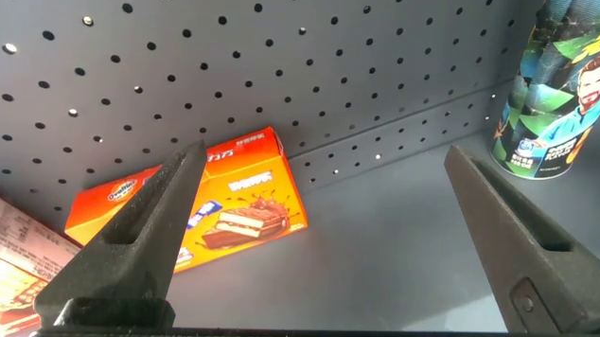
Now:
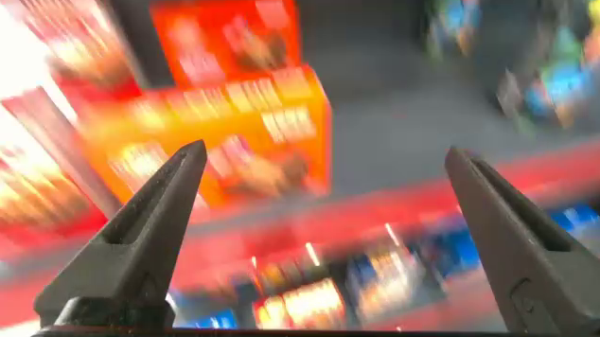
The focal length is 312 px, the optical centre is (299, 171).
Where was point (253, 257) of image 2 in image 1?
out of view
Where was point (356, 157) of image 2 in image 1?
out of view
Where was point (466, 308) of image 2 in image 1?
out of view
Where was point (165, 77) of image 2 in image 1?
hidden
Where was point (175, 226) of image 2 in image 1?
on the gripper
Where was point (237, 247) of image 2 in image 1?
out of view
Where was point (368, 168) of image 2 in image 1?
out of view
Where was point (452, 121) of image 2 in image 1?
out of view
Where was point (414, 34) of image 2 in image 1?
[476, 133]
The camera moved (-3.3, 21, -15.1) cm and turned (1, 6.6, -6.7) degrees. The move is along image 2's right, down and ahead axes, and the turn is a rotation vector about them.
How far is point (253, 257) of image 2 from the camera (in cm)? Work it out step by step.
Same point in image 1: out of view, so can't triangulate
Depth by eye ~ 28.2 cm
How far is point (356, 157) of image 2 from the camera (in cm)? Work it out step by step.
Same point in image 1: out of view, so can't triangulate
Depth by eye ~ 32.3 cm
